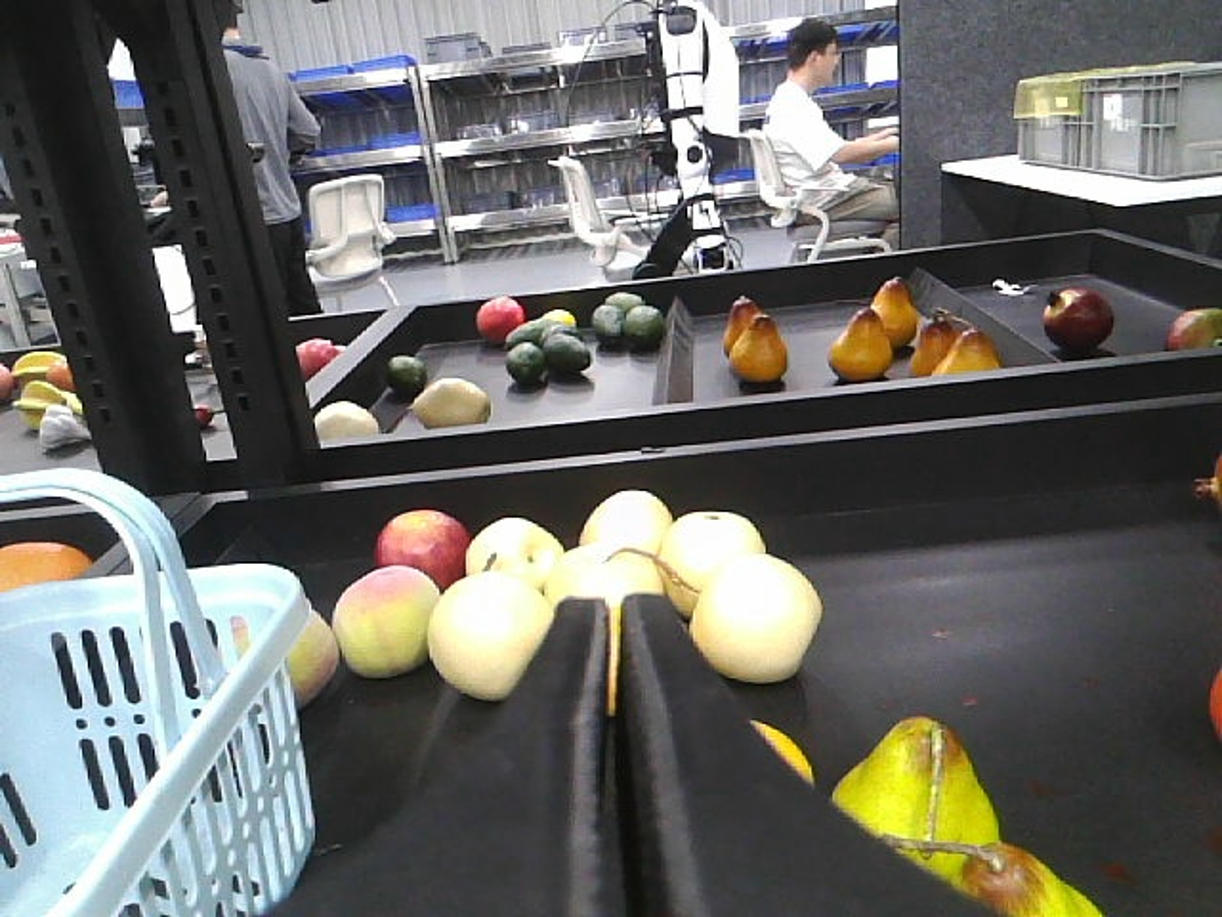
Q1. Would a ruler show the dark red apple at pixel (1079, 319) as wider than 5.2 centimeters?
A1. yes

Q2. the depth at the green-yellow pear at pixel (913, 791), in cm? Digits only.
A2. 40.8

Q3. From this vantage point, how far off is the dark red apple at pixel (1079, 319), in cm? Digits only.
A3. 114.1

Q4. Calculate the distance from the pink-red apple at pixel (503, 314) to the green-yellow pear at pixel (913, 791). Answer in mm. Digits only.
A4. 1225

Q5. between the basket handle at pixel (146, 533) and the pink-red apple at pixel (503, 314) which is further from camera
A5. pink-red apple

